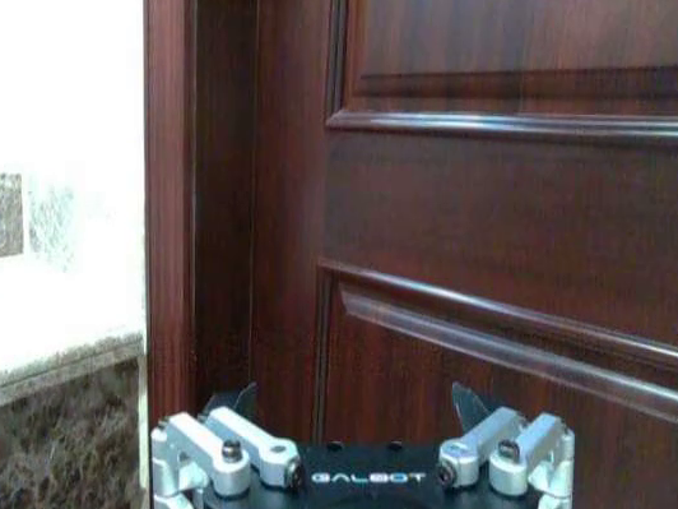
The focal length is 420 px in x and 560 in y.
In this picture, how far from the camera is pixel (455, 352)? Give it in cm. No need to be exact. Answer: 41 cm
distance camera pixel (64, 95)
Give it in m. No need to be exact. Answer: 0.63 m
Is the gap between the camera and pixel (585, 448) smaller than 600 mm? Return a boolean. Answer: True
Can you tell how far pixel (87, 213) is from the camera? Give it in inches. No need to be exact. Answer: 23 in
